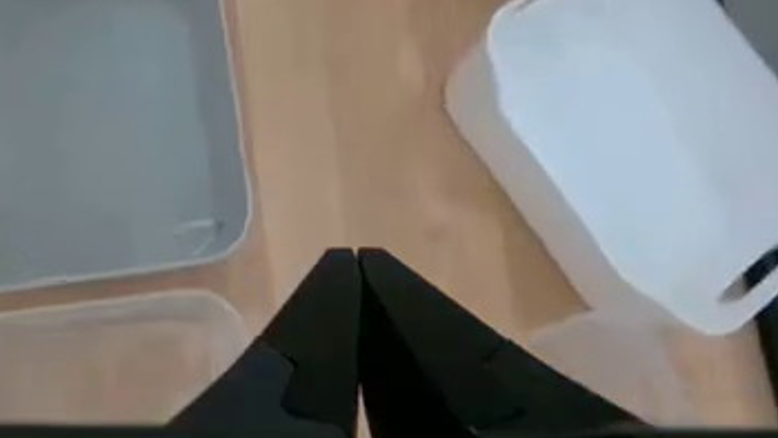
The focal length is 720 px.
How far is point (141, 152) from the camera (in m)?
0.388
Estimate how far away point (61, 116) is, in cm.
38.6
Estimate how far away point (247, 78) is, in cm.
41.2
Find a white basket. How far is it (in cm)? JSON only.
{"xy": [672, 174], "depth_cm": 44.2}
